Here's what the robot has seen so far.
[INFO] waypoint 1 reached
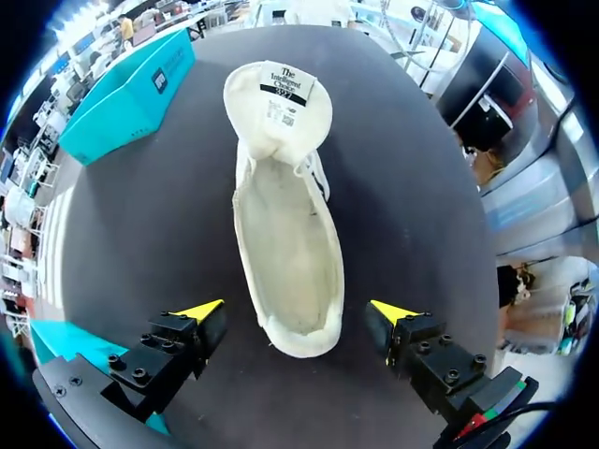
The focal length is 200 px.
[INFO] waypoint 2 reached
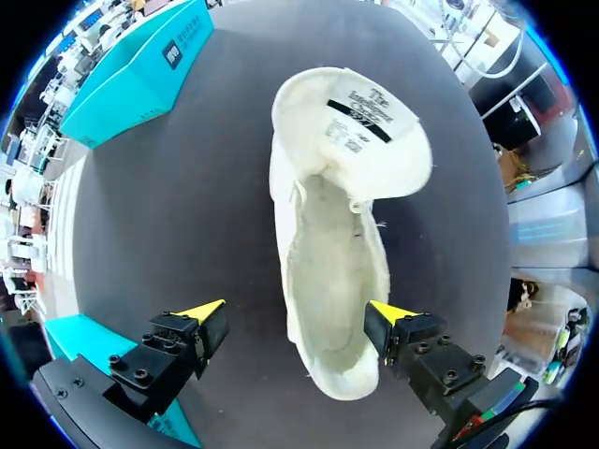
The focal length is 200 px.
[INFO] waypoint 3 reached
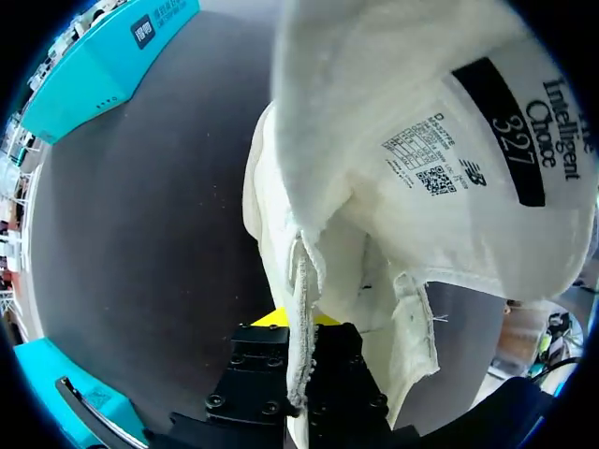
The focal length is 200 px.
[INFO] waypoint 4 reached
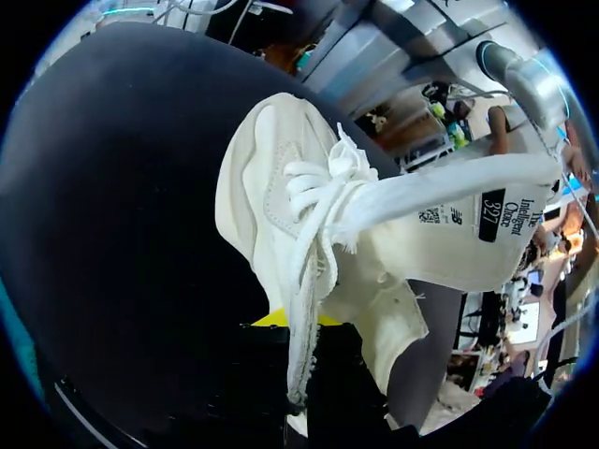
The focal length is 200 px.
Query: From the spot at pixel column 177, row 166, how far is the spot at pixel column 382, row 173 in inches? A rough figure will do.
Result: 15 in
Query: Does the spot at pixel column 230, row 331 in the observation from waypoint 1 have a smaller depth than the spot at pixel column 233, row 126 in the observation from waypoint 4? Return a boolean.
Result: True
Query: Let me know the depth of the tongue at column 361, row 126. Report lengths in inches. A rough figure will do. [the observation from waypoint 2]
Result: 3 in
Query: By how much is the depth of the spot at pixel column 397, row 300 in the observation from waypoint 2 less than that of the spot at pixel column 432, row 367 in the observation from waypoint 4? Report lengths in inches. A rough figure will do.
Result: 6 in
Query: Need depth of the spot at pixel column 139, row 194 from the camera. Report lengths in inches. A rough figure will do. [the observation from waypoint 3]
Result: 6 in
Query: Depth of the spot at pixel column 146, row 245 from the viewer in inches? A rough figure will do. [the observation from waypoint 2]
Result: 9 in
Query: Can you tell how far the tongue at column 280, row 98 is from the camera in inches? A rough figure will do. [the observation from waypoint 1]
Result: 5 in
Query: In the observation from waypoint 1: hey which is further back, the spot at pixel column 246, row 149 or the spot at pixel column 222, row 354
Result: The spot at pixel column 222, row 354
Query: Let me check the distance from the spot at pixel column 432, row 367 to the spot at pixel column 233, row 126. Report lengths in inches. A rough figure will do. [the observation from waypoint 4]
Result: 28 in
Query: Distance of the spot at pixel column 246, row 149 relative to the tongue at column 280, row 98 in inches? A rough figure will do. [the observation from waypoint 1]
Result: 2 in
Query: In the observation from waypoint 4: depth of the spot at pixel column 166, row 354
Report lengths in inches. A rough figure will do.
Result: 6 in
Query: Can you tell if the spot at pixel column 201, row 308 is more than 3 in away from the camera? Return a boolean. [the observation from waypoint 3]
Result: True
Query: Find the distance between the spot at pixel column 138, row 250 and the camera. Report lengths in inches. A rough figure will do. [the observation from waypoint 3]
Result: 6 in
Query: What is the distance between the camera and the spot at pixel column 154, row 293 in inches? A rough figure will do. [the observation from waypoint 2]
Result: 9 in
